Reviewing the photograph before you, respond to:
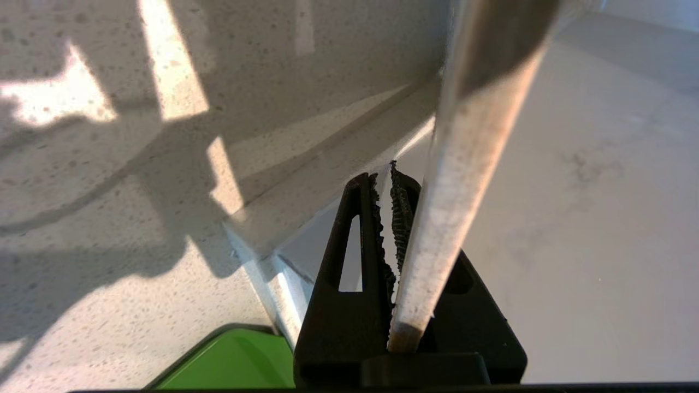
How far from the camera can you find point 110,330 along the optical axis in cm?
24.3

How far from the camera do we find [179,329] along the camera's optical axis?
29.4 centimetres

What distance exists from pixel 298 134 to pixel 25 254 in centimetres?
17.8

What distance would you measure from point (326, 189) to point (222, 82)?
111mm

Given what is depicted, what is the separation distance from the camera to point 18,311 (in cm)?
19.2

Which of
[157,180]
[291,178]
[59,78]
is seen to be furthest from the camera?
[291,178]

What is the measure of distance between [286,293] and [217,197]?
0.10 meters

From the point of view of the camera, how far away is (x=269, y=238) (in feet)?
0.83

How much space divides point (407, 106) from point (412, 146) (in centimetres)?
5.0

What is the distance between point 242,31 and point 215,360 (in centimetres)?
28.7

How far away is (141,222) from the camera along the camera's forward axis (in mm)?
218

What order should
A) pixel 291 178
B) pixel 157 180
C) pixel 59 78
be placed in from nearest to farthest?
pixel 59 78, pixel 157 180, pixel 291 178

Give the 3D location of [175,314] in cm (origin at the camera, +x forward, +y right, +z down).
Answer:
(28.1, -14.0, 9.2)

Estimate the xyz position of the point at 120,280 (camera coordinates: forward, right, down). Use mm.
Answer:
(229, -150, 53)

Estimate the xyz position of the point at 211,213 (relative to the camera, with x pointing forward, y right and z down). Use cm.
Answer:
(25.6, -10.1, 1.0)

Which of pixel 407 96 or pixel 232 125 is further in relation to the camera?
pixel 407 96

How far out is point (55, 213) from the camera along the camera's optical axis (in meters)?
0.18

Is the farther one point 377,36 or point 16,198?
point 377,36

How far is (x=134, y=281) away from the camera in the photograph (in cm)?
23.7

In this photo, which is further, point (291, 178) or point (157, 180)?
point (291, 178)

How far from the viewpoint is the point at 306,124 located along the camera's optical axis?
0.28 meters

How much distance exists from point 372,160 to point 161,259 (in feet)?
0.58

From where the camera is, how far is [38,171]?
0.17 meters
